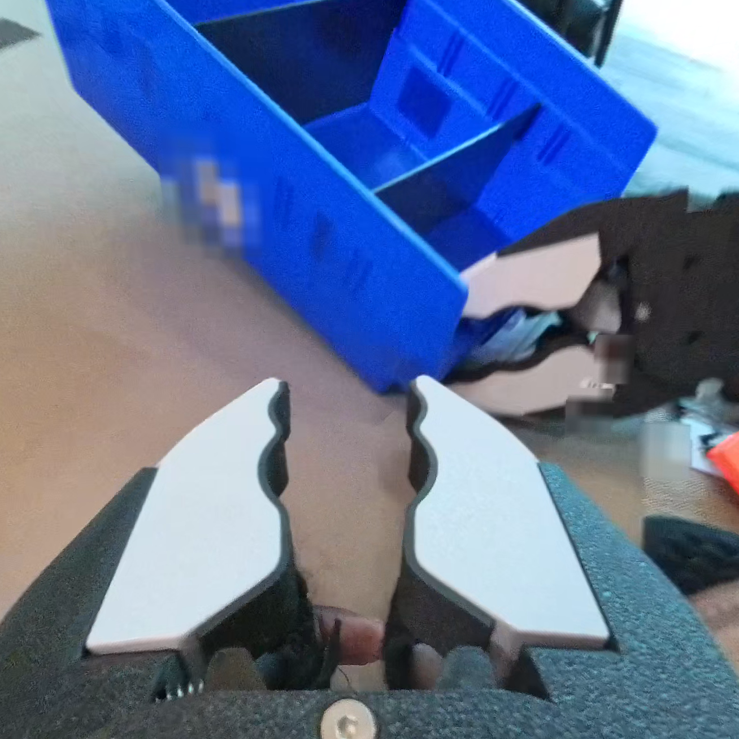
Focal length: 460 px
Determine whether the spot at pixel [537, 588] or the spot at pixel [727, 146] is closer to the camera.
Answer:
That's the spot at pixel [537, 588].
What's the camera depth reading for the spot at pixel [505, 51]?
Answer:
Maybe 30.7 centimetres.
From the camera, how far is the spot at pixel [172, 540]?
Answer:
It's roughly 7.3 centimetres from the lens.
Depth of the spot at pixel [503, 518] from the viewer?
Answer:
Its depth is about 7.9 centimetres.
